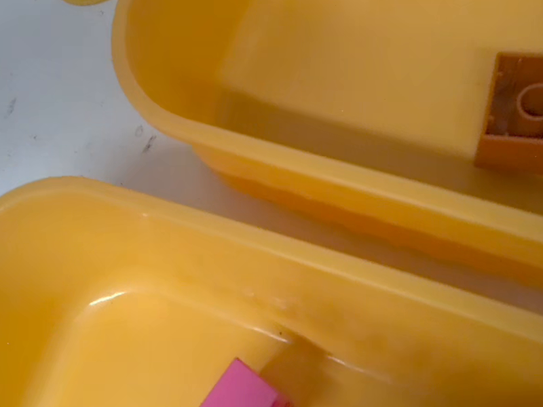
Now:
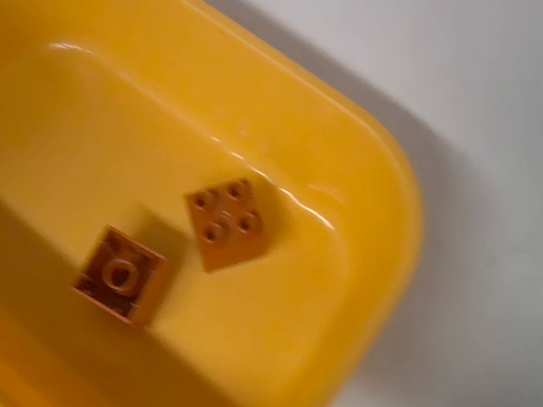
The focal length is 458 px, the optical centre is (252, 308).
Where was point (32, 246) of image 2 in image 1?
[368, 142]
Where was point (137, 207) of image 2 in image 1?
[480, 52]
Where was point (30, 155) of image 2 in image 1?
[323, 55]
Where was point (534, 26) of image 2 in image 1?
out of view
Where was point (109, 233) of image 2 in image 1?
[505, 59]
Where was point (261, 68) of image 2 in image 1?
out of view
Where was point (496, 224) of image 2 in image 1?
out of view
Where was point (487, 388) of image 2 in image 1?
out of view
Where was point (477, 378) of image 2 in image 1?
out of view
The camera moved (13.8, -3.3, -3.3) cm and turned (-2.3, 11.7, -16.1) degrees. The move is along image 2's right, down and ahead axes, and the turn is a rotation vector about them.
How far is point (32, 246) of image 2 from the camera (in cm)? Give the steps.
Match in image 1: (368, 142)
Lens distortion: small, but non-square pixels can throw off triangulation
Estimated depth ≈ 23.1 cm
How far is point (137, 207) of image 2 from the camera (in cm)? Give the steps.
Match in image 1: (480, 52)
Lens distortion: small, but non-square pixels can throw off triangulation
Estimated depth ≈ 23.5 cm
